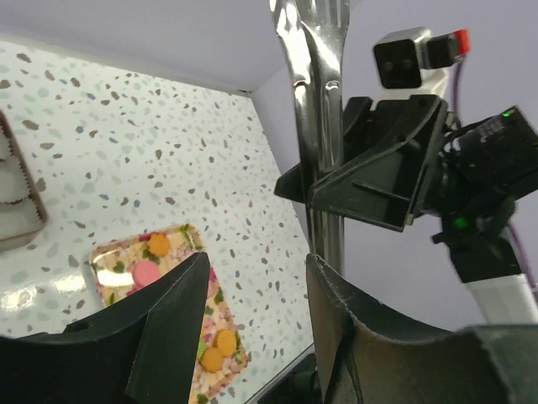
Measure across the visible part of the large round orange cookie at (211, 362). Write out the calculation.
Physical span ≈ 3.9 cm
Edges: (211, 348), (211, 372)
Span in pixels = 372 - 348 = 24 px
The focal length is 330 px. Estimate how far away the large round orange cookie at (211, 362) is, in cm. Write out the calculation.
Depth = focal length × physical span / span in pixels = 330 × 3.9 / 24 = 53.6 cm
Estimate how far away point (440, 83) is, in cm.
26.1
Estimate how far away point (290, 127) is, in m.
0.985
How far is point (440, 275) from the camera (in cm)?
77.8
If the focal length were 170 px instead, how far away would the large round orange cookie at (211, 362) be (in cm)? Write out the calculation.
Depth = focal length × physical span / span in pixels = 170 × 3.9 / 24 = 27.6 cm
